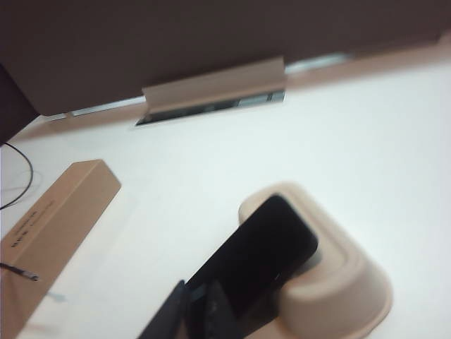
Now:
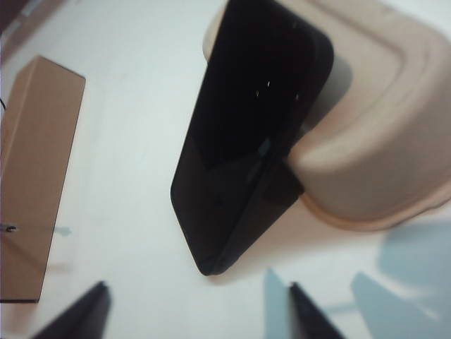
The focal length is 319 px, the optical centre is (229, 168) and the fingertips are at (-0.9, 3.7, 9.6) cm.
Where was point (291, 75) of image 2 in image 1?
[294, 245]
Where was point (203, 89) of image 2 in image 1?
[232, 238]
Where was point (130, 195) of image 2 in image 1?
[137, 285]
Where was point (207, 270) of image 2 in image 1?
out of view
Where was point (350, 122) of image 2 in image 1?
[319, 278]
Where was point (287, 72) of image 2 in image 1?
[293, 243]
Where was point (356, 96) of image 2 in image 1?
[324, 266]
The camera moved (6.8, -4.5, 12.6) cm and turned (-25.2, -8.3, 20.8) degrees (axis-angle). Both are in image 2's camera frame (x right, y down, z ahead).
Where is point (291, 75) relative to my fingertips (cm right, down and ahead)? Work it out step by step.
Match in image 1: (294, 245)
Lens distortion: small
With the camera's turn undone = (294, 245) rotated by (25.2, 8.3, -20.8) degrees = (343, 67)
Disparity in x = 343 − 291 = 52 px
Pixels from centre = 343 − 229 = 114 px
Depth = (focal length × move right − pixels from centre × move ahead) / disparity = (319 × 6.8 − 114 × 12.6) / 52 = (2169.2 − 1436.4) / 52 = 732.8 / 52 = 14.1 cm
Right of the camera = (x − centre x) × depth / focal length = (291 − 229) × 14.1 / 319 = 2.7 cm
Down from the camera = (y − centre y) × depth / focal length = (75 − 168) × 14.1 / 319 = -4.1 cm
Offset = (right, down, depth) − fingertips = (2.7, -4.1, 14.1) − (-0.9, 3.7, 9.6) = (3.6, -7.8, 4.5) cm
Between the fingers? no
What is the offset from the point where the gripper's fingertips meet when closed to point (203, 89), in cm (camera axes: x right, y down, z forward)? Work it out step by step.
Match in image 1: (232, 238)
Lens distortion: small
With the camera's turn undone = (232, 238) rotated by (25.2, 8.3, -20.8) degrees = (278, 84)
Disparity in x = 278 − 203 = 75 px
Pixels from centre = 278 − 229 = 49 px
Depth = (focal length × move right − pixels from centre × move ahead) / disparity = (319 × 6.8 − 49 × 12.6) / 75 = (2169.2 − 617.4) / 75 = 1551.8 / 75 = 20.7 cm
Right of the camera = (x − centre x) × depth / focal length = (203 − 229) × 20.7 / 319 = -1.7 cm
Down from the camera = (y − centre y) × depth / focal length = (89 − 168) × 20.7 / 319 = -5.1 cm
Offset = (right, down, depth) − fingertips = (-1.7, -5.1, 20.7) − (-0.9, 3.7, 9.6) = (-0.8, -8.8, 11.1) cm
Between the fingers? no
